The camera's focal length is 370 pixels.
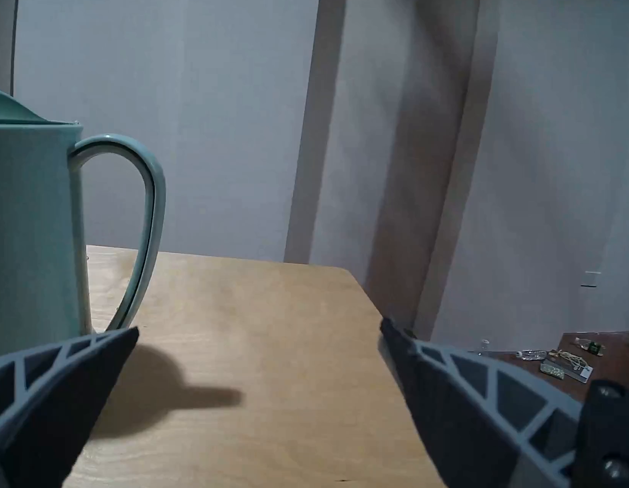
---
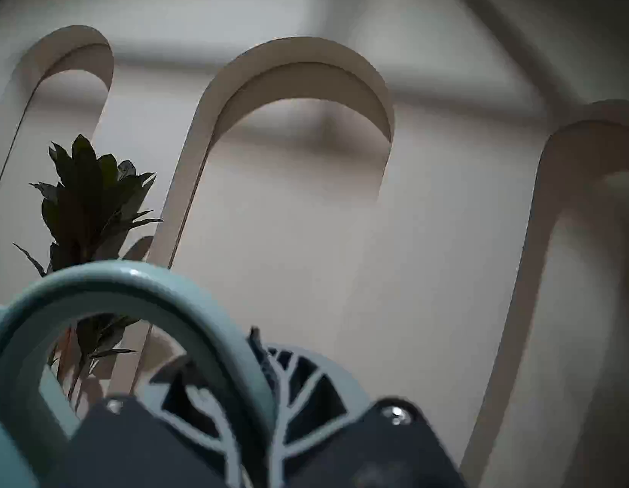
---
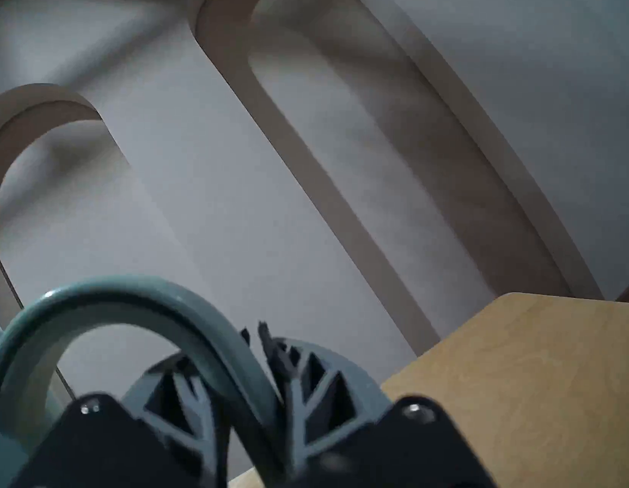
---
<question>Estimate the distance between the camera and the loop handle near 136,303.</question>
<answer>~0.09m.</answer>
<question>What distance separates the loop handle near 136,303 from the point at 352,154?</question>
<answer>~1.60m.</answer>
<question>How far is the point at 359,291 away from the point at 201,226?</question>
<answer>~0.62m.</answer>
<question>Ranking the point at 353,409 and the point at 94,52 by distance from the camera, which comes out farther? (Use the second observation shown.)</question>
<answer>The point at 94,52.</answer>
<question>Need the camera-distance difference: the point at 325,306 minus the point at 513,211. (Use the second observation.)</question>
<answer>~0.22m.</answer>
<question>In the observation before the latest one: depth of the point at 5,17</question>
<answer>~1.79m.</answer>
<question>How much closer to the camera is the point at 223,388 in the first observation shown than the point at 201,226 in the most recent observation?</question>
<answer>1.03m.</answer>
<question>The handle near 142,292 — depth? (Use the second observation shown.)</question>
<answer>~0.09m.</answer>
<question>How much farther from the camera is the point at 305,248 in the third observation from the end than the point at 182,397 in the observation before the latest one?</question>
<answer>1.75m.</answer>
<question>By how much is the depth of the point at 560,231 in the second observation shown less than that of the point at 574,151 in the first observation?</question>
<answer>0.35m.</answer>
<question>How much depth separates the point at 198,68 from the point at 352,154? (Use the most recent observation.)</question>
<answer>~0.24m.</answer>
